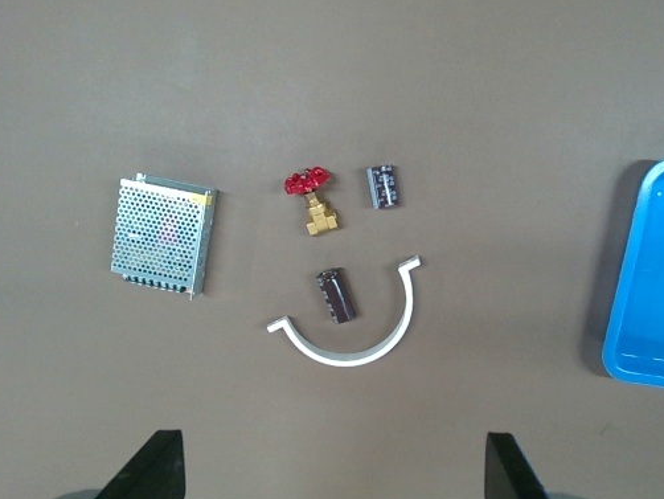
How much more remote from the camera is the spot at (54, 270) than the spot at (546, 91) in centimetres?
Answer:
~8.7 centimeters
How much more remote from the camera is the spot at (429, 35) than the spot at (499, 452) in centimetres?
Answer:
~44.3 centimeters
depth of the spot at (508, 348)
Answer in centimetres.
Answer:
~61.9 centimeters
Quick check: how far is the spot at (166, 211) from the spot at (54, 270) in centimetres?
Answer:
~18.1 centimeters
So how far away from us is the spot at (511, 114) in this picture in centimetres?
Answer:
~57.8 centimeters
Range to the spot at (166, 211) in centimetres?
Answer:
~59.9 centimeters
